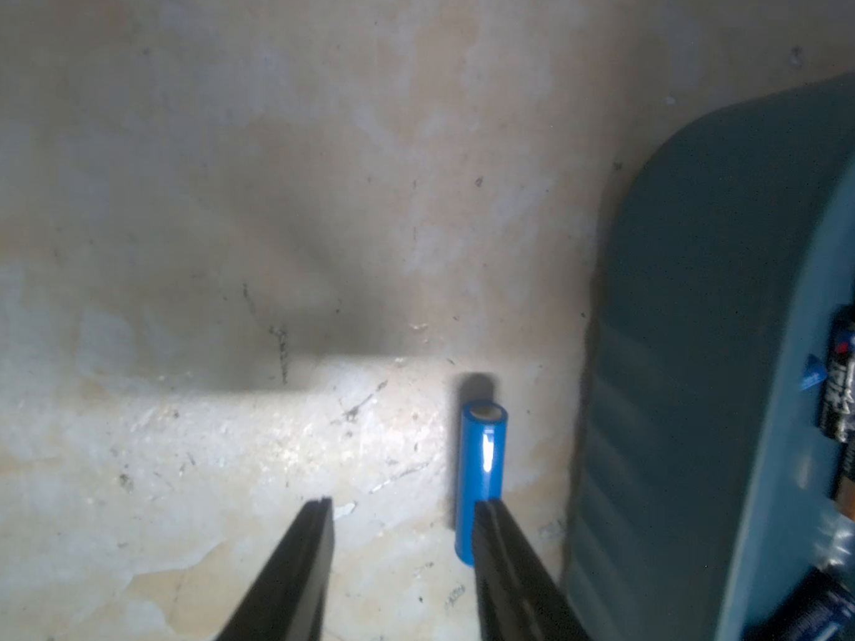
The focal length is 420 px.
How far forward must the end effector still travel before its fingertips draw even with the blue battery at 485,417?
Estimated 3.2 cm.
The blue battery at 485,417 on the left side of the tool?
No
